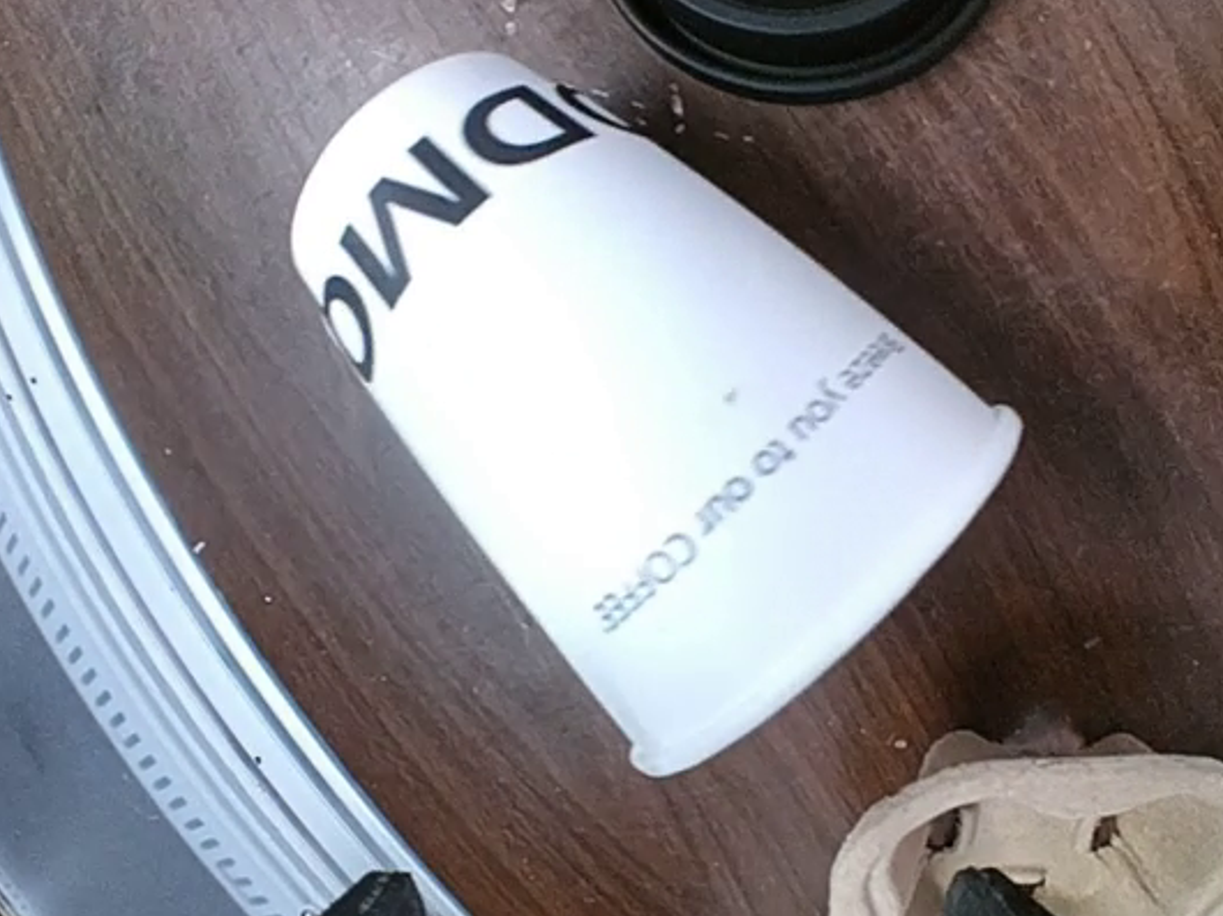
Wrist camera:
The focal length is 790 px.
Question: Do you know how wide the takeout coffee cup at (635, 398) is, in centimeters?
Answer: 6.3

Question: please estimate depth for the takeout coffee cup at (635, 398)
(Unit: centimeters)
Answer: 9.8

